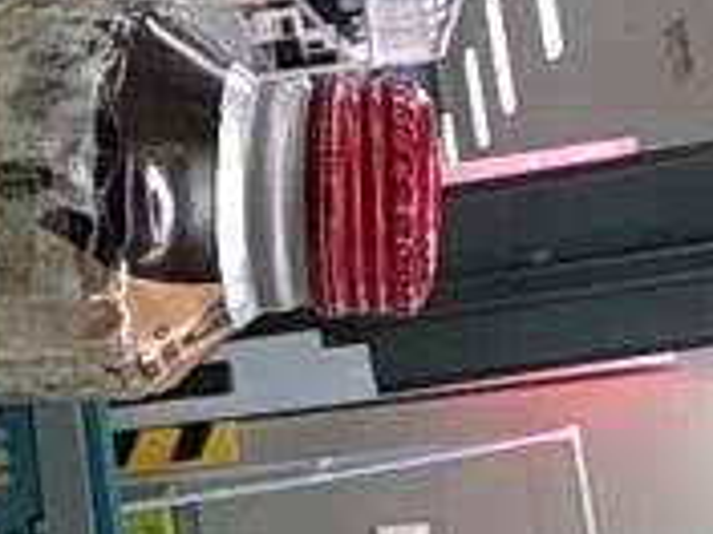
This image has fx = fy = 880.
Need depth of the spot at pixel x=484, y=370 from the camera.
I'd say 1.55 m.
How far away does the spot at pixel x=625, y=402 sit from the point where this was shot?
Its depth is about 2.20 m.
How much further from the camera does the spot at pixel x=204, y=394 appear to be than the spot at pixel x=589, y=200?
0.25 m.
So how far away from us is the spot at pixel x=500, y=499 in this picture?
It's about 2.21 m away.
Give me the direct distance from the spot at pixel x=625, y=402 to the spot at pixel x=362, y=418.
Looks like 0.64 m.
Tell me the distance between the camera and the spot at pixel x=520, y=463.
Approximately 2.21 m.
